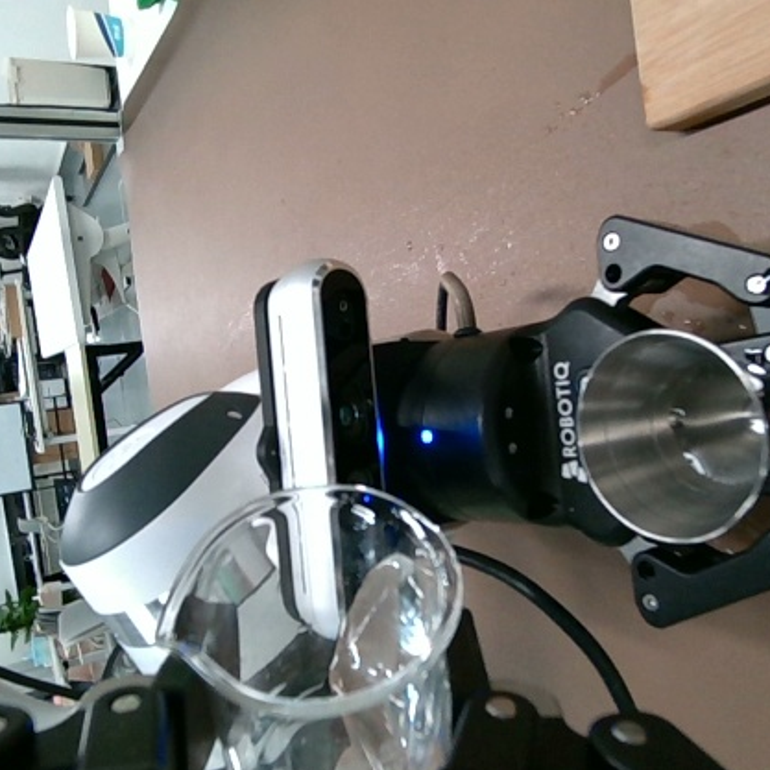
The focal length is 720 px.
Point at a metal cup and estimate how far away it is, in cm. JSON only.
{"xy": [673, 429], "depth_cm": 20.5}
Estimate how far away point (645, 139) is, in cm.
29.3
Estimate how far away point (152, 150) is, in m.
1.030
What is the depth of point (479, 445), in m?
0.222
